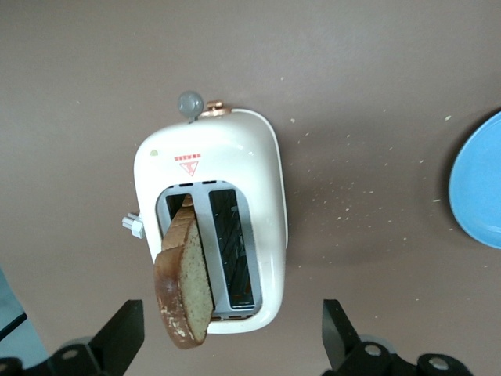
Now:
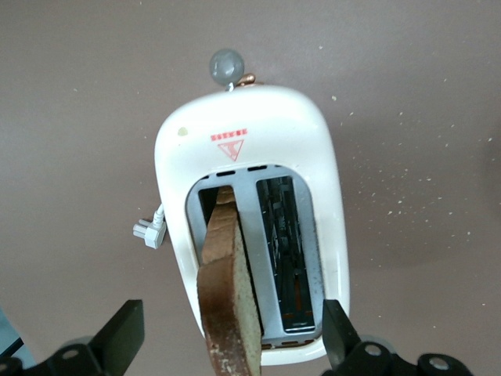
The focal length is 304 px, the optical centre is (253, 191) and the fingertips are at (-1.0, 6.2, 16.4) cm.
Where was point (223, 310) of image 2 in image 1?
[170, 283]
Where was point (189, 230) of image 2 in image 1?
[158, 226]
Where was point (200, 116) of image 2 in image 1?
[167, 142]
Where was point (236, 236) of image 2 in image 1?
[190, 232]
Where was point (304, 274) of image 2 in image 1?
[246, 264]
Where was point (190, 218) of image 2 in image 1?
[159, 216]
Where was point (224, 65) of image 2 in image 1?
[187, 104]
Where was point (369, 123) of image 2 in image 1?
[321, 142]
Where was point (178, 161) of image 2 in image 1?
[151, 174]
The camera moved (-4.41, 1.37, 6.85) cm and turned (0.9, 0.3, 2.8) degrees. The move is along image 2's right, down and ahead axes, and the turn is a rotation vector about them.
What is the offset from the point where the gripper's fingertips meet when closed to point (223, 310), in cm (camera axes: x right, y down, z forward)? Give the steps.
In image 1: (170, 283)
Lens distortion: small
With the camera's turn undone = (170, 283) rotated by (-0.9, -0.3, -2.8) degrees = (173, 292)
Disparity in x = 173 - 223 = -50 px
Pixels from centre = 173 - 253 = -80 px
Depth = (focal length * move right - pixels from centre * move ahead) / disparity = (304 * (-4.41) - (-80) * 6.85) / (-50) = (-1340.64 - (-548)) / (-50) = -792.64 / (-50) = 15.9 cm
Right of the camera = (x - centre x) * depth / focal length = (223 - 253) * 15.9 / 304 = -1.6 cm
Down from the camera = (y - centre y) * depth / focal length = (310 - 191) * 15.9 / 304 = 6.2 cm
From the fingertips = (right, down, depth) - fingertips = (-1.6, 6.2, 15.9) - (-1.0, 6.2, 16.4) = (-0.6, 0.0, -0.5) cm
Would closing now pinch that exact spot? yes
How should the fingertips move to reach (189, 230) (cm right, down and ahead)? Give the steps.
In image 1: (158, 226)
Lens distortion: small
With the camera's turn undone = (158, 226) rotated by (-0.9, -0.3, -2.8) degrees = (158, 236)
Disparity in x = 158 - 189 = -31 px
Pixels from centre = 158 - 253 = -95 px
Depth = (focal length * move right - pixels from centre * move ahead) / disparity = (304 * (-4.41) - (-95) * 6.85) / (-31) = (-1340.64 - (-650.75)) / (-31) = -689.89 / (-31) = 22.3 cm
Right of the camera = (x - centre x) * depth / focal length = (189 - 253) * 22.3 / 304 = -4.7 cm
Down from the camera = (y - centre y) * depth / focal length = (230 - 191) * 22.3 / 304 = 2.9 cm
From the fingertips = (right, down, depth) - fingertips = (-4.7, 2.9, 22.3) - (-1.0, 6.2, 16.4) = (-3.7, -3.3, 5.9) cm
Would closing now pinch that exact spot? no
